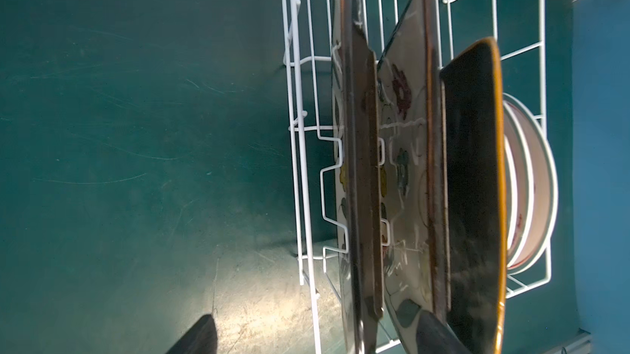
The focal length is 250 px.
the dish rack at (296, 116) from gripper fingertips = 25.3 cm
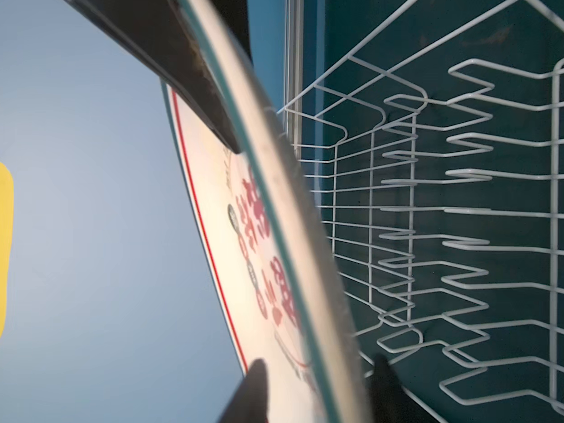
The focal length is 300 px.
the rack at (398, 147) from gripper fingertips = 34.1 cm
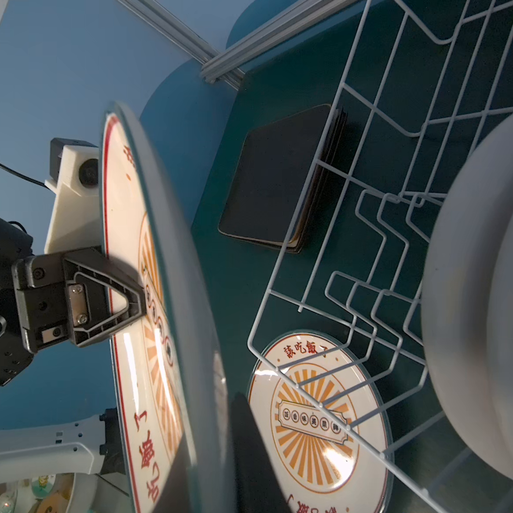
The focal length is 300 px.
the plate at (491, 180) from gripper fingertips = 15.3 cm
